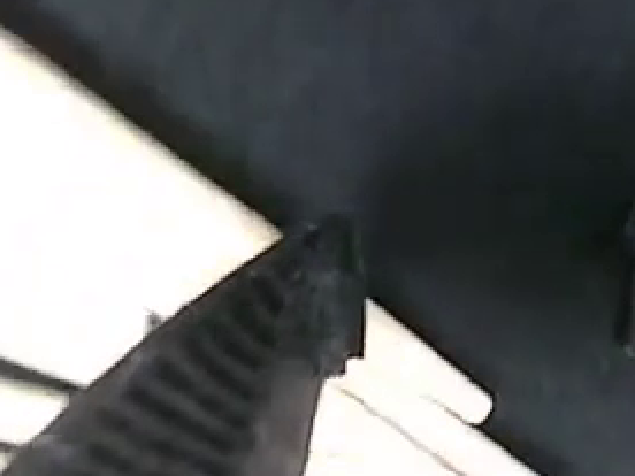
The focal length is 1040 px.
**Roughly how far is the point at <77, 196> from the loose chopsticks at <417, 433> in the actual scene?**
2.2 inches

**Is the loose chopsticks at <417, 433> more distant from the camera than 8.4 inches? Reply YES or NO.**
NO

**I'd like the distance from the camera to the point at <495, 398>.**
5.7 inches

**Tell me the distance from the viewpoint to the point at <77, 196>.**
5.2 inches

